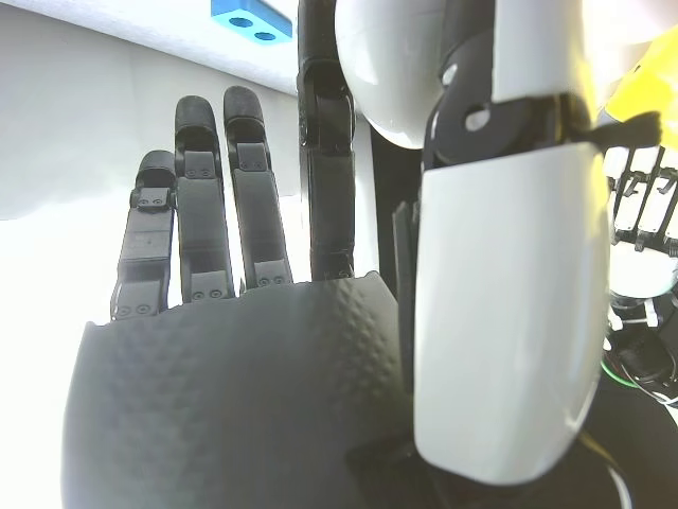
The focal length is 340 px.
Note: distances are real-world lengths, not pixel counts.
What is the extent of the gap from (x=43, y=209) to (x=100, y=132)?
78mm

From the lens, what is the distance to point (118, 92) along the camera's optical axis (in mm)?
278

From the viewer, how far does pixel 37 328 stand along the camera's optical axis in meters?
0.25

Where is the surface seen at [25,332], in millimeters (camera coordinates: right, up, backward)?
(-238, -45, -240)

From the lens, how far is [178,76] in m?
0.31

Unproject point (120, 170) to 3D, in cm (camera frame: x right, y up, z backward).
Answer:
(-19.1, 8.9, -28.4)

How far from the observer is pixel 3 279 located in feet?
0.75

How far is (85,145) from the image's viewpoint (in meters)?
0.26

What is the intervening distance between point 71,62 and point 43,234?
0.459 ft

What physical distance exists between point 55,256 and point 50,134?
0.09 m

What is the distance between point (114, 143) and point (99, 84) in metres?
0.05

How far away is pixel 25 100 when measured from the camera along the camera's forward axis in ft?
0.76

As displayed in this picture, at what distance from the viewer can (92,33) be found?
0.855ft

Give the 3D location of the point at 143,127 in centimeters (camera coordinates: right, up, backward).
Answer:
(-17.7, 13.1, -29.5)

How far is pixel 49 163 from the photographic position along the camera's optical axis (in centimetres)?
24.6

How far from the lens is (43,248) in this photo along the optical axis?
0.808 ft

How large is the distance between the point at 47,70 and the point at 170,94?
9.4cm
